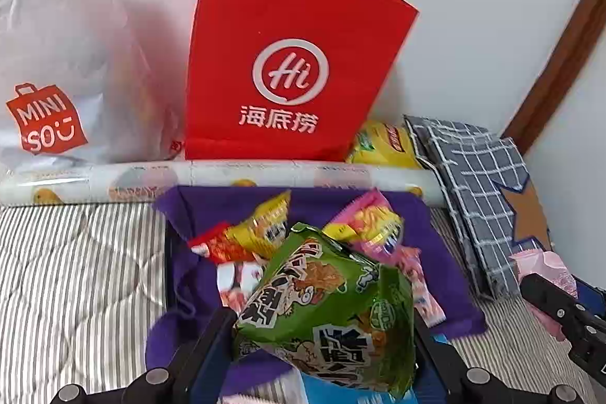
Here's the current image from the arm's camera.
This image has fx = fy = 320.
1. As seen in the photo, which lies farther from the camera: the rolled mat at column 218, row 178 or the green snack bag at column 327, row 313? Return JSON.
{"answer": "rolled mat"}
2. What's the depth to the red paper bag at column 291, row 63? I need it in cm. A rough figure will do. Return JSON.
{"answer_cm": 32}
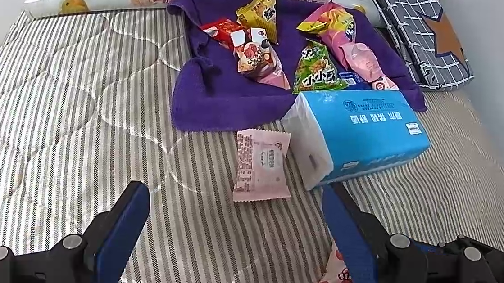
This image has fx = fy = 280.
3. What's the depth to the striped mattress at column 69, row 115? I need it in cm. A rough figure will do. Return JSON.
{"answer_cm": 26}
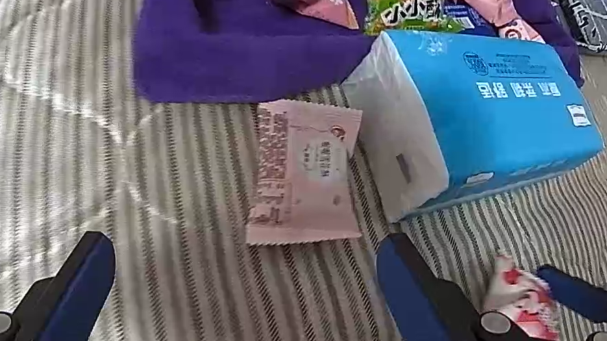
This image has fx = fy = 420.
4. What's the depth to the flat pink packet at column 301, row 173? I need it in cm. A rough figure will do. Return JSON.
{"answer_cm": 20}
